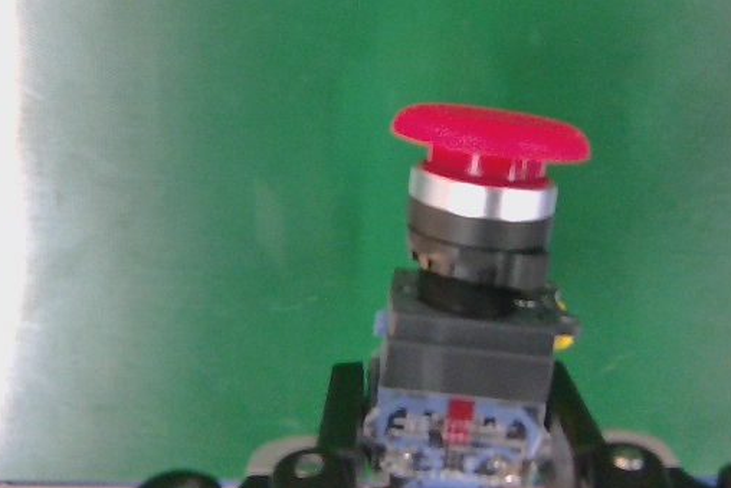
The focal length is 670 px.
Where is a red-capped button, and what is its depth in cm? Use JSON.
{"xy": [485, 146], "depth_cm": 13.3}
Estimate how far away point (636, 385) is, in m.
0.20
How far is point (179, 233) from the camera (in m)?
0.19
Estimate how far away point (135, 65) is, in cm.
18.3
